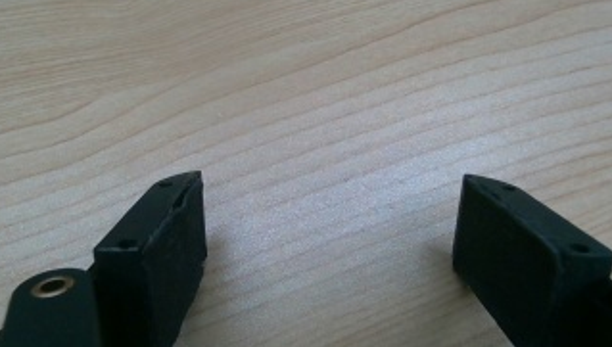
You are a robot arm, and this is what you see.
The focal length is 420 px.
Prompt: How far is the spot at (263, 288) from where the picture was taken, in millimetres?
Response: About 101 millimetres

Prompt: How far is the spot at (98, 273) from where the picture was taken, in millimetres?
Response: About 64 millimetres

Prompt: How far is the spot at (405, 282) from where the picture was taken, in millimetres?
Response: About 104 millimetres

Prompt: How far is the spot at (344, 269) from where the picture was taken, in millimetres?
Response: About 105 millimetres

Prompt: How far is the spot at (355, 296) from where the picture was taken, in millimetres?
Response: About 102 millimetres

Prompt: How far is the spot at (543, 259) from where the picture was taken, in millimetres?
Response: About 65 millimetres

